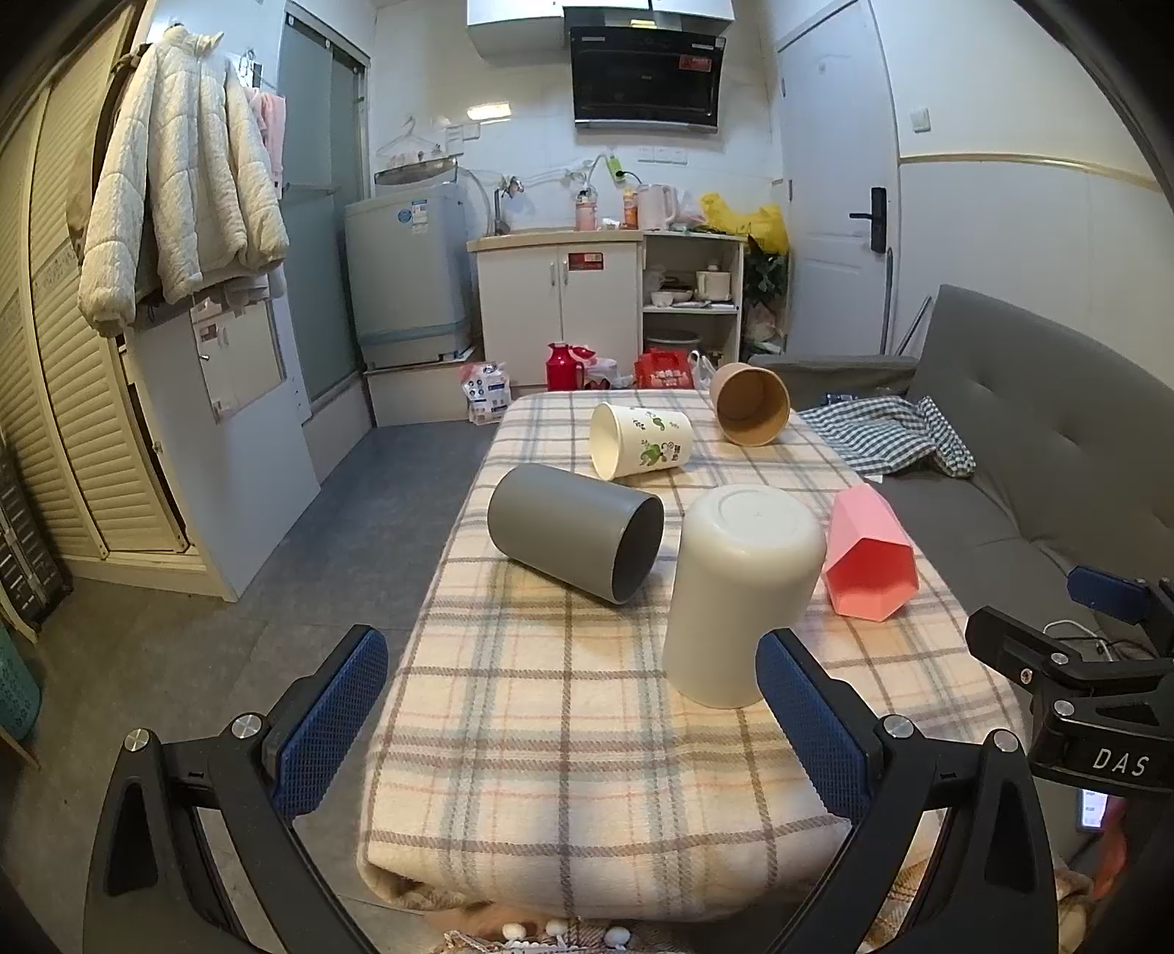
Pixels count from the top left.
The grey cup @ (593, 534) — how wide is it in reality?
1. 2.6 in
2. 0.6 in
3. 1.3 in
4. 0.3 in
1. 2.6 in
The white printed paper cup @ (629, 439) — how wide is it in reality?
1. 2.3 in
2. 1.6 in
1. 2.3 in
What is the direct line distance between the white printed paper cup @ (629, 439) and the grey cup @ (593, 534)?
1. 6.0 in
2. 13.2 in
1. 6.0 in
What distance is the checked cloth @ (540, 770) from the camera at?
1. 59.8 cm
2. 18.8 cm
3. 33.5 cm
2. 18.8 cm
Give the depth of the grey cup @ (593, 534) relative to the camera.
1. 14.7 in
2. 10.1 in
2. 10.1 in
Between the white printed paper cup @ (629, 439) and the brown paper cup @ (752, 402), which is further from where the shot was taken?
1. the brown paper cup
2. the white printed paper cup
1. the brown paper cup
